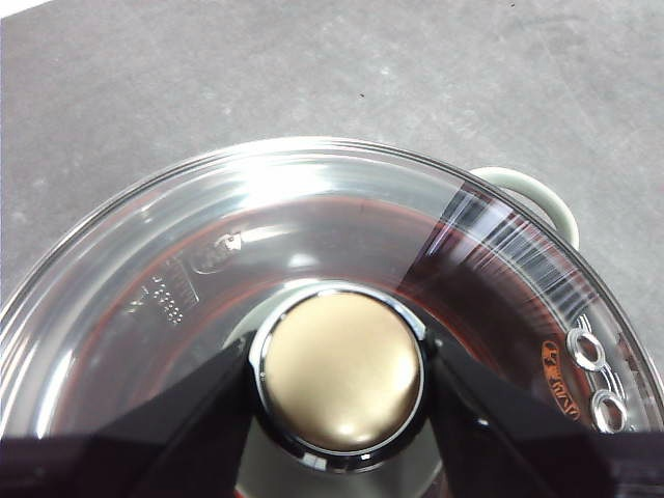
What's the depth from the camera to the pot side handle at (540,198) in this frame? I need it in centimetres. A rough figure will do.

Approximately 24 cm.

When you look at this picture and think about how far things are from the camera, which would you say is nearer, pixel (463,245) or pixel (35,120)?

Pixel (463,245).

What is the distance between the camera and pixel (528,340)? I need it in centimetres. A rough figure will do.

Approximately 20 cm.

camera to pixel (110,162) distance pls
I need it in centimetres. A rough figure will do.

Approximately 39 cm.

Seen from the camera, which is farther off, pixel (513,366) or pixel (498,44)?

Pixel (498,44).

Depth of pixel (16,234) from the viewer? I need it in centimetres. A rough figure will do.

Approximately 35 cm.

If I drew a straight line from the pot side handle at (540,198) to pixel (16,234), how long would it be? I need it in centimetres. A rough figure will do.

Approximately 36 cm.

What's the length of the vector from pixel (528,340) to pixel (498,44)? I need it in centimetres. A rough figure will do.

Approximately 39 cm.

